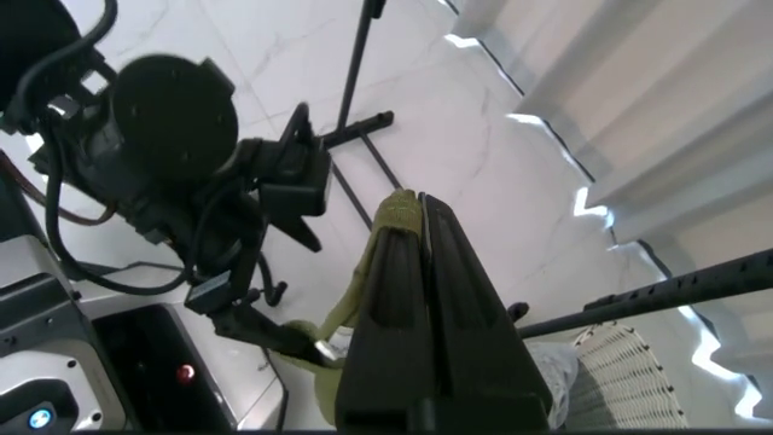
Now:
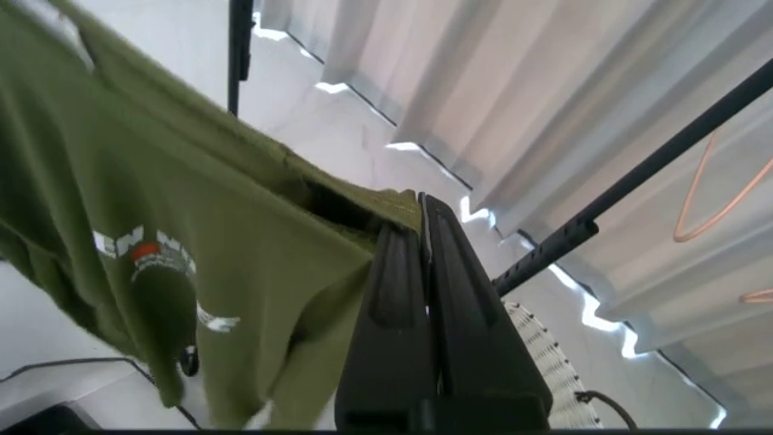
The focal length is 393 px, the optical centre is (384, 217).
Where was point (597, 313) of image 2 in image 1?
[714, 357]
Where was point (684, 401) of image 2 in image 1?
out of view
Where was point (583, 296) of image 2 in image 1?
[701, 332]
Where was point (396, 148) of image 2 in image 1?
[518, 119]
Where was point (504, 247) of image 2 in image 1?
[614, 253]
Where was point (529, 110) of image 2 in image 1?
[698, 102]
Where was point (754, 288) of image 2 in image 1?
out of view
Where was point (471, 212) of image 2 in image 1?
[587, 206]
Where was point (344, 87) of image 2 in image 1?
[475, 43]
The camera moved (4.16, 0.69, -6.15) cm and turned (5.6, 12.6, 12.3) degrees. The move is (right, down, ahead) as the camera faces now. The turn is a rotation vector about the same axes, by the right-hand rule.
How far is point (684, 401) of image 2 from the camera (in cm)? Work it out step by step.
Same point in image 1: out of view, so can't triangulate
Estimated depth: about 140.6 cm
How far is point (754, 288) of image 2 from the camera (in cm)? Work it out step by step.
Same point in image 1: out of view, so can't triangulate
Estimated depth: about 110.6 cm
